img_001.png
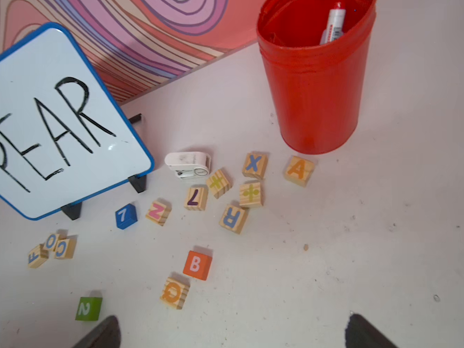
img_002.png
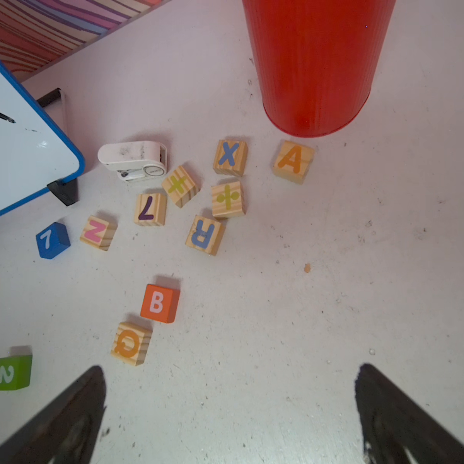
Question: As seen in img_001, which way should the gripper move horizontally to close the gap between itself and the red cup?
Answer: right

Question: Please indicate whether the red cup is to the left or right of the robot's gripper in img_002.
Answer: right

